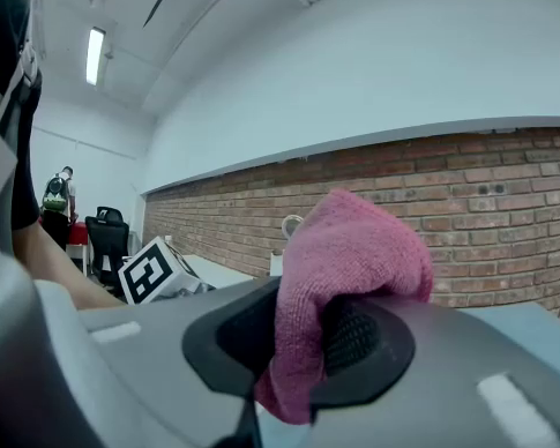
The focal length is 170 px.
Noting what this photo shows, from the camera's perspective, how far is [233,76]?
1.201 meters

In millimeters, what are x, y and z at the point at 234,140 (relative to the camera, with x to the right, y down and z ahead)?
(-311, -541, 1056)

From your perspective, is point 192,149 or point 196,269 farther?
point 192,149

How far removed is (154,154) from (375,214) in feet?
11.864

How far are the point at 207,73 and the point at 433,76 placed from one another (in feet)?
7.992

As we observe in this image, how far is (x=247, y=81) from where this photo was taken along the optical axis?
1.056m

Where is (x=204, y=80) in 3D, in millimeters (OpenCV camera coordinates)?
(-1002, -1711, 1645)

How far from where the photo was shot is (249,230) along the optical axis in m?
1.103

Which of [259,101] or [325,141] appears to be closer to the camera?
[325,141]

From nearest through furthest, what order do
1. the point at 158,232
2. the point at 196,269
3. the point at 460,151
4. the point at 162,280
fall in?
the point at 162,280 → the point at 460,151 → the point at 196,269 → the point at 158,232

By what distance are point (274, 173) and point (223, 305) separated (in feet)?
3.220

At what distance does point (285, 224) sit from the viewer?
716 mm

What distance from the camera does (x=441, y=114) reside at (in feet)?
1.183

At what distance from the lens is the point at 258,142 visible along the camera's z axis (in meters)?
0.913

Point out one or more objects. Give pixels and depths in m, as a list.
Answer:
- cloth (341, 282): 0.075 m

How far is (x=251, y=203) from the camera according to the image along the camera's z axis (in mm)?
1111

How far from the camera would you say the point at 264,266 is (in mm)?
1011

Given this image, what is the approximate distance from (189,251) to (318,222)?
177.7 centimetres
